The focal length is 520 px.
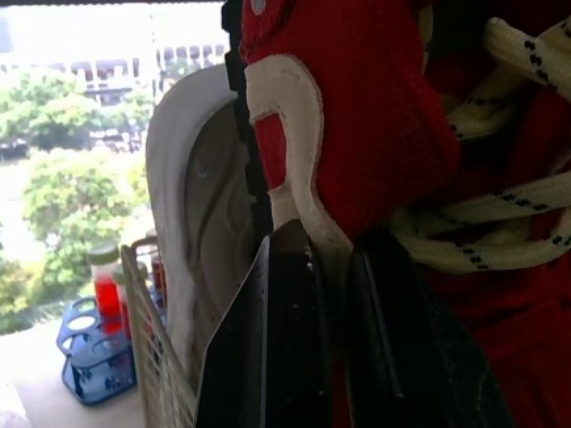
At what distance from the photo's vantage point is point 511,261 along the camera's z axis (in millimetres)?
85

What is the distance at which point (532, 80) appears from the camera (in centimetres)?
7.8

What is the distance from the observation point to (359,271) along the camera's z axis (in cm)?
7.5

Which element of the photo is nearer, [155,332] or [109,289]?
[155,332]

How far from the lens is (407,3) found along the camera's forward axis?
7.2 cm

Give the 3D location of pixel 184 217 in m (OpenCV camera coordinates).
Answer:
(-0.049, 0.001, 0.250)

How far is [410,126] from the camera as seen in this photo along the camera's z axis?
0.071 m

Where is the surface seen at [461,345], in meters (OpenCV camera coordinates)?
(0.022, 0.017, 0.067)

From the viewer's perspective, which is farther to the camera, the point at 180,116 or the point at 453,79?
the point at 180,116

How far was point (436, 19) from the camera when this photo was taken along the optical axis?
0.083 metres

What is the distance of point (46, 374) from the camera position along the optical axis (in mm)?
558

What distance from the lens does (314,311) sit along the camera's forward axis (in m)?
0.068

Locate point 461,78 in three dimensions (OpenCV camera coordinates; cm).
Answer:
(2.9, -2.2, 8.5)

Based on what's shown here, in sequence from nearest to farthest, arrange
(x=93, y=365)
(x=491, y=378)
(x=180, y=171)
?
(x=491, y=378) → (x=180, y=171) → (x=93, y=365)

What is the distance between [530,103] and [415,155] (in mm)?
23

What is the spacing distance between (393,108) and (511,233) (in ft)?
0.103

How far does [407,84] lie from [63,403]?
54.1 cm

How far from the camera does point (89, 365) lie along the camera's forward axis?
509 millimetres

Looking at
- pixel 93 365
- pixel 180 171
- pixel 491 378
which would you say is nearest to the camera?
pixel 491 378

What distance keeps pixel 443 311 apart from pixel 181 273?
0.200 meters

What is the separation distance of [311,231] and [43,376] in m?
0.568

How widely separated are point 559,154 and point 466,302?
0.029 metres
